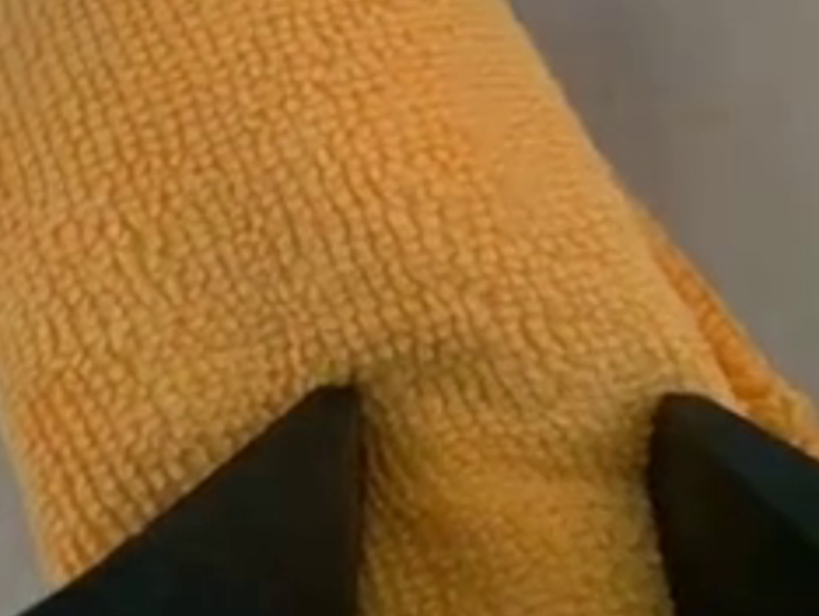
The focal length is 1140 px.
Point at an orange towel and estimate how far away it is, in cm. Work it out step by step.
Pixel: (278, 194)
Opposite edges: (4, 427), (543, 75)
Size in pixels = sqrt((543 - 4)^2 + (427 - 75)^2) = 644 px
True size ≈ 6.5 cm
Distance = focal length * true size / size in pixels = 1140 * 6.5 / 644 = 11.5 cm
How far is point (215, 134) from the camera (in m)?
0.112
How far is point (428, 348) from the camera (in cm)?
10.3
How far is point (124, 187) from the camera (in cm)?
11.1
